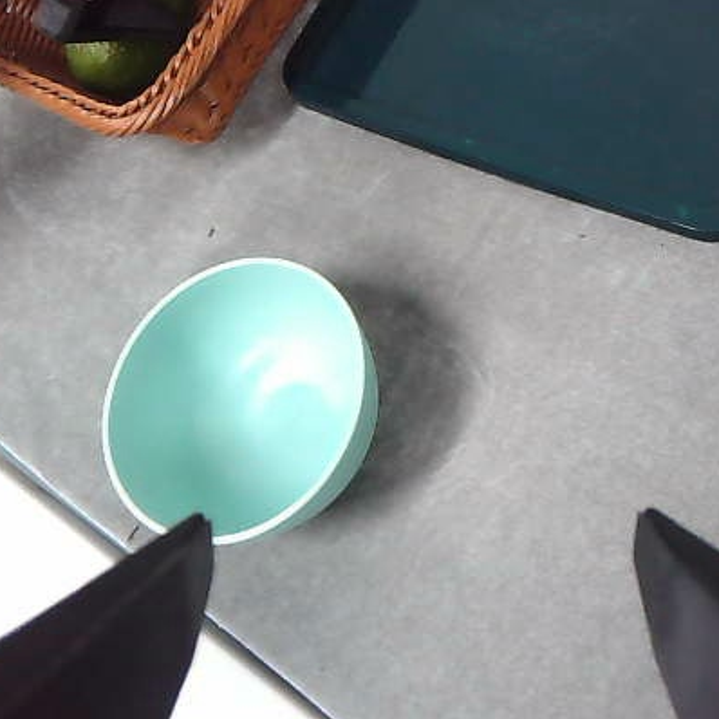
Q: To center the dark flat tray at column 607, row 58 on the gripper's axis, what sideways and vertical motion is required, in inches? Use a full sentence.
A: Aligning the claw with the dark flat tray at column 607, row 58 in the end effector's frame takes 3.4 in to the right and 2.3 in up.
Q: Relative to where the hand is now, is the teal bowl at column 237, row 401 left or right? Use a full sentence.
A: To center on the teal bowl at column 237, row 401, the arm must translate left.
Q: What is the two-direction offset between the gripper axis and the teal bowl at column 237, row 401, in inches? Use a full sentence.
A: To center the teal bowl at column 237, row 401 on the tool axis, the gripper moves 3.4 in to the left and 3.6 in down.
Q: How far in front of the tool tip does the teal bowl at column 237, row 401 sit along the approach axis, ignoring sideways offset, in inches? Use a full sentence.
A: Measured along the approach axis, the fingertips are short of the teal bowl at column 237, row 401 by 9.6 in.
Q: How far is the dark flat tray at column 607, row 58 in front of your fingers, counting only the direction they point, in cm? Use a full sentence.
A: To be level with the dark flat tray at column 607, row 58, the gripper must still advance 30.1 cm.
